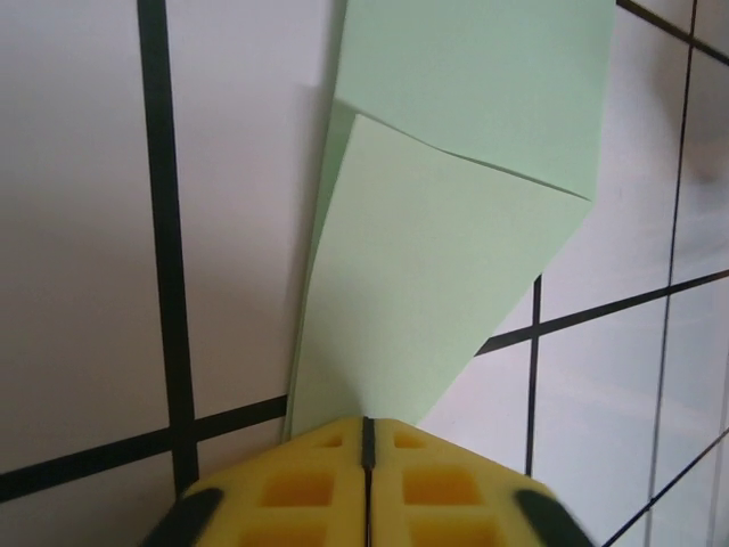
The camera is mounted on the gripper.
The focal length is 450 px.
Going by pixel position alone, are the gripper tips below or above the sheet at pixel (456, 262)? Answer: Below
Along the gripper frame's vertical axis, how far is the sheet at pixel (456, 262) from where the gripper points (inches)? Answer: Up: 1.1 in
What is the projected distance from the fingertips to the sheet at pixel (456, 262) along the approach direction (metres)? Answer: Approx. 0.029 m
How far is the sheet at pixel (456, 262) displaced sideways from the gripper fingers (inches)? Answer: Right: 0.8 in
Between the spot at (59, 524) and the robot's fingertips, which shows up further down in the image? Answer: The spot at (59, 524)
